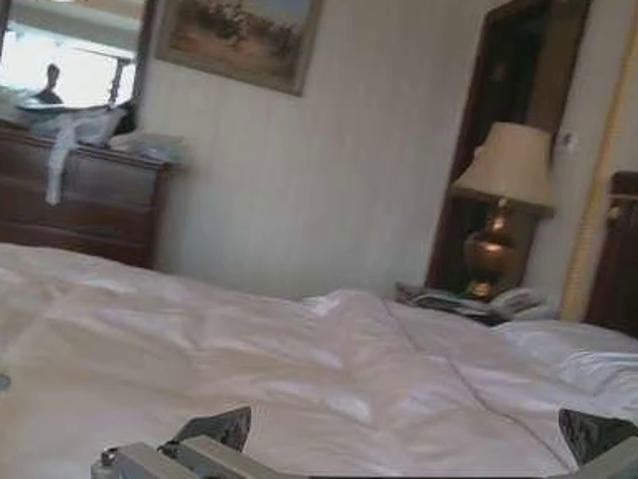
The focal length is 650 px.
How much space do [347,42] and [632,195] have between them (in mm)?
2138

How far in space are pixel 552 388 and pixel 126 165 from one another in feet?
8.365

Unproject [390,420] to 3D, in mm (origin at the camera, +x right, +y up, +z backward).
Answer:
(104, -260, -912)

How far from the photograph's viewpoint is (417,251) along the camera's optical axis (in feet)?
13.071

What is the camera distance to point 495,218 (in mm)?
2629

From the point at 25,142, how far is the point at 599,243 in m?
2.527

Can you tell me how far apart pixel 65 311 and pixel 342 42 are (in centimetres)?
289.2

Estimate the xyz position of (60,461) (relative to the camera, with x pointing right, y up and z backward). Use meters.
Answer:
(-0.266, -0.231, -0.679)

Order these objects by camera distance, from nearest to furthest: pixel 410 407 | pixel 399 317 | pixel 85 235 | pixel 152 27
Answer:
pixel 410 407 < pixel 399 317 < pixel 85 235 < pixel 152 27

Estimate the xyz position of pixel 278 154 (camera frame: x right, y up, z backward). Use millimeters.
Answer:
(-224, 485, -3778)

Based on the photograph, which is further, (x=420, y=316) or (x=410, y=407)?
(x=420, y=316)

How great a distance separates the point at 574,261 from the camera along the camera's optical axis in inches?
95.17

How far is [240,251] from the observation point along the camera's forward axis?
380.9cm

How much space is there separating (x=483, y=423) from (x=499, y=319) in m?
1.416

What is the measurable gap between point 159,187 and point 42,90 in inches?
34.77

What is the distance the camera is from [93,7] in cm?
348.6

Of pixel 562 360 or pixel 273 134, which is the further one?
pixel 273 134

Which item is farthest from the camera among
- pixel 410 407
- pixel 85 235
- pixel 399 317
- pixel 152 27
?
pixel 152 27

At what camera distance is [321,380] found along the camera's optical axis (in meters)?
1.065

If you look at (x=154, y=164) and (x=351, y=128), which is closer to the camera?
(x=154, y=164)

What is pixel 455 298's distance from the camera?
2534 millimetres

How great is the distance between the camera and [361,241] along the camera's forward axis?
12.860ft

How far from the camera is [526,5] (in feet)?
10.900
